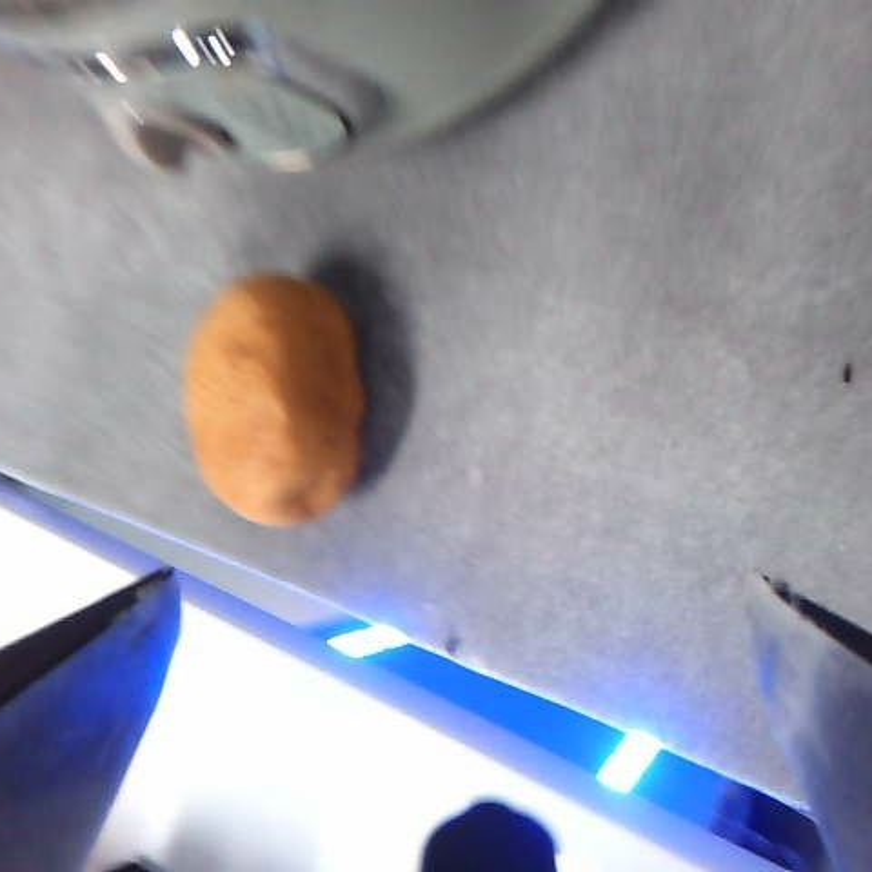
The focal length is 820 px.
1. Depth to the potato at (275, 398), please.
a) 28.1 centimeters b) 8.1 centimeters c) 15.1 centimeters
a)
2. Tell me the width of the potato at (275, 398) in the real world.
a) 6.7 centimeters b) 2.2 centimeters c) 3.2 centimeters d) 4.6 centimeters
a)
